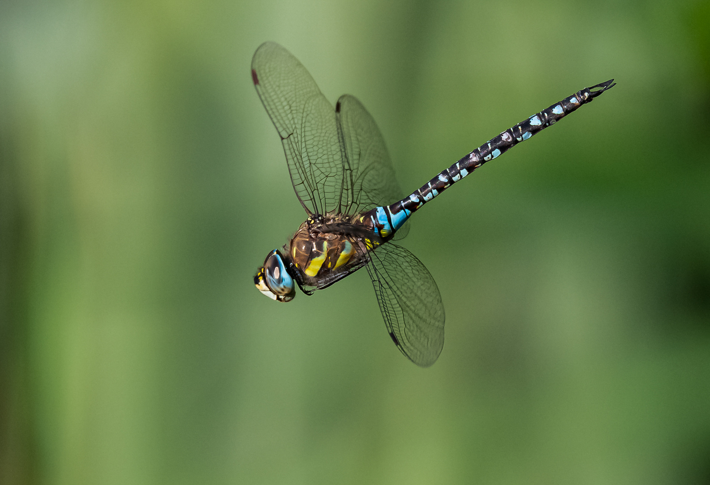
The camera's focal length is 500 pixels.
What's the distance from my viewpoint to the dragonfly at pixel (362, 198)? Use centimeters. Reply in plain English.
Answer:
About 8.1 centimetres from the camera.
